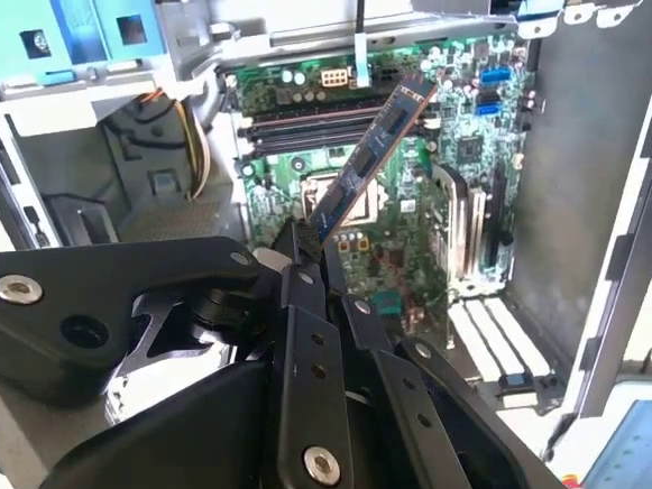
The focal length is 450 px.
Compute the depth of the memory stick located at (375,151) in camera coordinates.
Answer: Its depth is about 14.4 cm.
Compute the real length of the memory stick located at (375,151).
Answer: It's 5.8 cm long.
